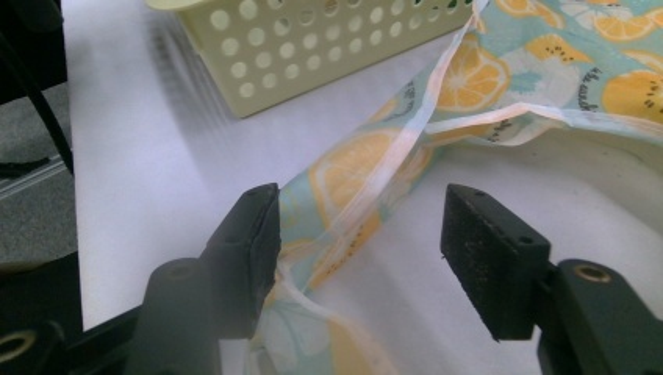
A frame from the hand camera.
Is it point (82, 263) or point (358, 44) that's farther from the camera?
Point (358, 44)
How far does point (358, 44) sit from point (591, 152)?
About 14.4 centimeters
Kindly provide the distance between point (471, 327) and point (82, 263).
About 19.8 centimeters
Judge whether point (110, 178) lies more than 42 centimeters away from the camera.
No
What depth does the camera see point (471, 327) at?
About 13.9 centimeters
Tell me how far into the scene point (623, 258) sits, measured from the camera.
About 14.5 centimeters
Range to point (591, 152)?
About 17.6 centimeters
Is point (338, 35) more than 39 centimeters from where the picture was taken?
No
